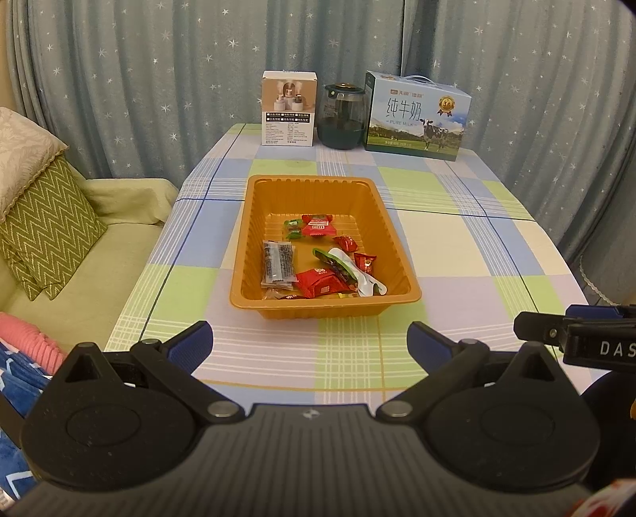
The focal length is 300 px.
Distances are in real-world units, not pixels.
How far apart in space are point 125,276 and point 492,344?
37.80 inches

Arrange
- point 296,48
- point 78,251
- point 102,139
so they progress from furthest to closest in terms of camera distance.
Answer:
point 102,139 → point 78,251 → point 296,48

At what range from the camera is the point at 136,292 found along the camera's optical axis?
14.84 inches

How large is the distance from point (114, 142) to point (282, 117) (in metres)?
0.754

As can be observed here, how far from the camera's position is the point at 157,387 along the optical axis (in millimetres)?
70

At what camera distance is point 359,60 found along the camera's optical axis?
749 mm

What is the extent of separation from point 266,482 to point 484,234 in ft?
1.997

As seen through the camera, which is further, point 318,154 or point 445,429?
point 318,154

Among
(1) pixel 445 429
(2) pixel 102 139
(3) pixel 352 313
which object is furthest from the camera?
(2) pixel 102 139

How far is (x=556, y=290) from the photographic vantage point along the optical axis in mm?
418

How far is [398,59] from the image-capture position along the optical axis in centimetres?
70.8

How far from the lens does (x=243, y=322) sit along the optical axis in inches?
14.20

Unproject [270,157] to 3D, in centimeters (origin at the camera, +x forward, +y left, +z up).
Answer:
(68.6, 9.7, 22.7)

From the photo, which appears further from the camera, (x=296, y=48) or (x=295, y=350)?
(x=296, y=48)

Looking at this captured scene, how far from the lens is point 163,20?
63.1cm

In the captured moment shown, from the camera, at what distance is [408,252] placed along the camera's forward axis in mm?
474

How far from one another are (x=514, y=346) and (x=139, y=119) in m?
1.280

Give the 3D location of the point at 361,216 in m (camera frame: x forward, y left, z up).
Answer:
(0.504, -0.088, 0.061)

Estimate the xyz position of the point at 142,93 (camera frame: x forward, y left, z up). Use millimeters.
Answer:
(835, 609, 572)

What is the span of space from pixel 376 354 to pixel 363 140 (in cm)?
60.4

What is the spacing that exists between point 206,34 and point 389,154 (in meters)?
0.682

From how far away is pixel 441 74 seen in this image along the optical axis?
0.746 meters

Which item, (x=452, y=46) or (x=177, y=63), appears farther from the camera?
(x=177, y=63)
